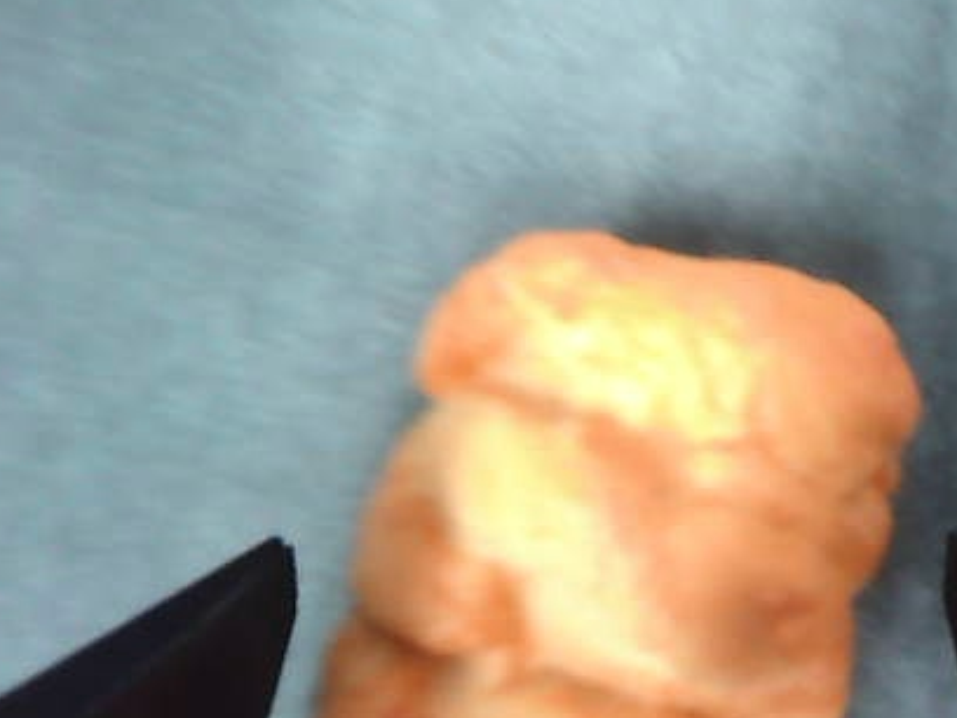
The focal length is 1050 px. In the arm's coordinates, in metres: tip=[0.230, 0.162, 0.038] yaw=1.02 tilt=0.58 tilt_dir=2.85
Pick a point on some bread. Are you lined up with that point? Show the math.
Bread: at (625, 580)
Going straight down, the gripper lands at: (627, 569)
Gap right in the image: about 0.004 m
Gap up in the image: about 0.000 m
Image right, in the arm's axes = (cos(yaw), sin(yaw)) = (cos(1.02), sin(1.02)) = (0.523, 0.852)
Image up, in the arm's axes = (-sin(yaw), cos(yaw)) = (-0.852, 0.523)
Move = gap right * image right + gap up * image up = 0.004 * (0.523, 0.852) + 0.000 * (-0.852, 0.523) = (0.002, 0.003) m
New position = tip + move = (0.230, 0.162) + (0.002, 0.003) = (0.232, 0.165) m
Distance to move = sqrt(0.002^2 + 0.003^2) = 0.004 m
Lined up (within 0.02 m)? 0.004 < 0.02, so yes
